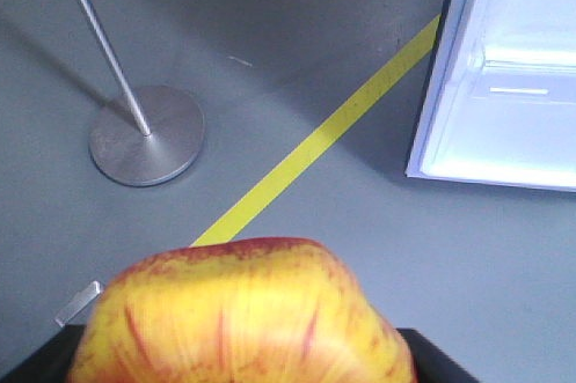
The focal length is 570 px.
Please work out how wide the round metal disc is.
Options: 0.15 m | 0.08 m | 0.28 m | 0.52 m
0.28 m
